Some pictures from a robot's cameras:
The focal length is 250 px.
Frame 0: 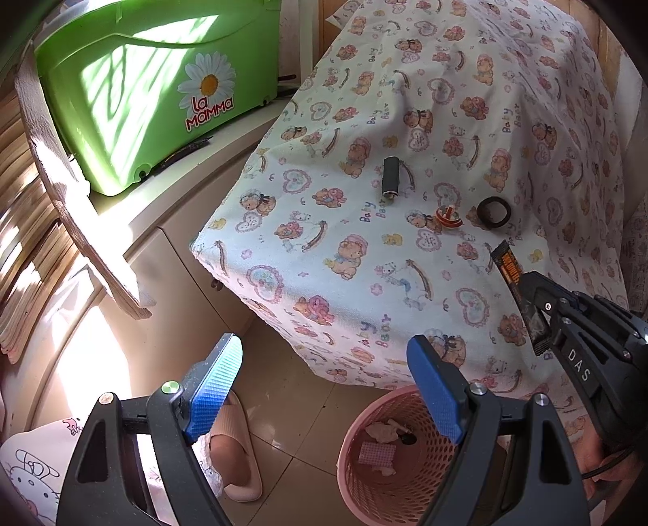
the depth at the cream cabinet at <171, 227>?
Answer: I'd estimate 10.8 in.
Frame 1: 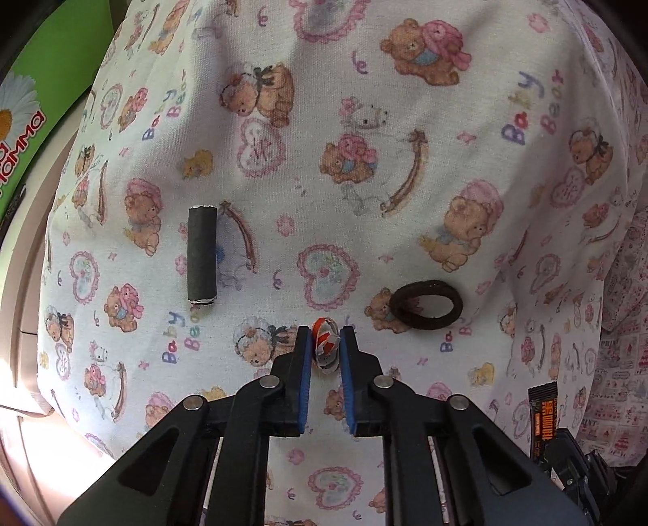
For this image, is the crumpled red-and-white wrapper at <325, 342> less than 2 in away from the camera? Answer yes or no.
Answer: No.
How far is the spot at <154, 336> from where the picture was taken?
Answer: The spot at <154, 336> sits about 4.6 in away.
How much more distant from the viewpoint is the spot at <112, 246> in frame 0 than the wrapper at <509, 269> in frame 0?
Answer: Close to 1.2 in.
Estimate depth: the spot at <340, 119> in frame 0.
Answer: Roughly 10.6 in.
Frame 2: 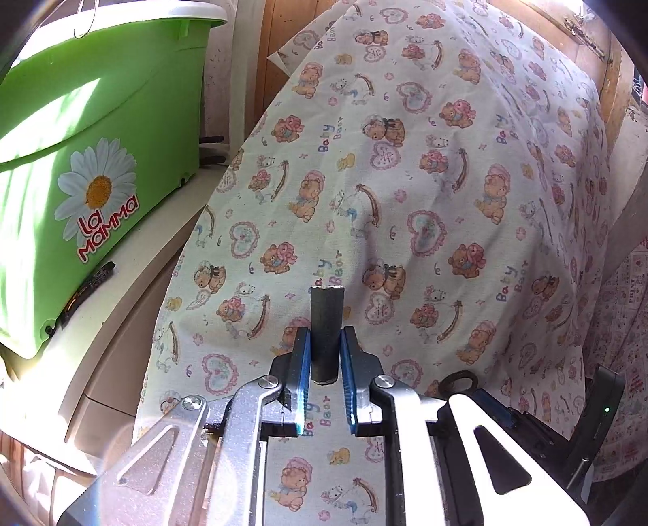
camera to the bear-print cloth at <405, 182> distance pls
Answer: 7.0 in or so.
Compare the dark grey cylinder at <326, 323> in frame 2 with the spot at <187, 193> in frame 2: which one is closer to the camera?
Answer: The dark grey cylinder at <326, 323> in frame 2, I think.
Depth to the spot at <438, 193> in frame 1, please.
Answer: The depth is 3.6 in.
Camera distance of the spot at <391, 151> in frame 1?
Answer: Roughly 3.6 in from the viewpoint.
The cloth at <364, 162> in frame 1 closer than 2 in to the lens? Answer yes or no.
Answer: No.
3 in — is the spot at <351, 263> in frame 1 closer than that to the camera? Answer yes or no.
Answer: No.
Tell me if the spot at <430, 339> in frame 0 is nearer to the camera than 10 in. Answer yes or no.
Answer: Yes.
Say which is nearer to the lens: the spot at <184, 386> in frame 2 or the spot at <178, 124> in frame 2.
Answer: The nearer one is the spot at <184, 386> in frame 2.
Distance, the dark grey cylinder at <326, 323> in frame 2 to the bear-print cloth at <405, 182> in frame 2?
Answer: roughly 5.1 in
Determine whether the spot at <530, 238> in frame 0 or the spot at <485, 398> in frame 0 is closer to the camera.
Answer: The spot at <485, 398> in frame 0 sits closer.
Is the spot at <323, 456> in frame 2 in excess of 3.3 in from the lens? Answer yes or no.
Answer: Yes.
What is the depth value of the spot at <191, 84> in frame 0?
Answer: Roughly 9.2 in.
